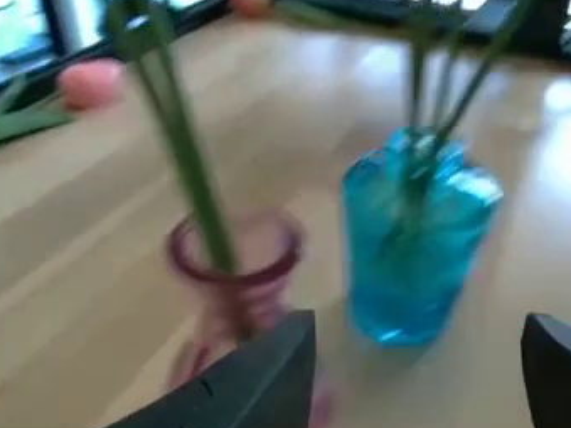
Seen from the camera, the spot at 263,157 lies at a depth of 430 millimetres.
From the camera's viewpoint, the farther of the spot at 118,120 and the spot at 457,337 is the spot at 118,120.
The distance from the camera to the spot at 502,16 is 669 millimetres.
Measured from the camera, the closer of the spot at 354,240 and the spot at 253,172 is the spot at 354,240.
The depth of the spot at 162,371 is 270 millimetres.
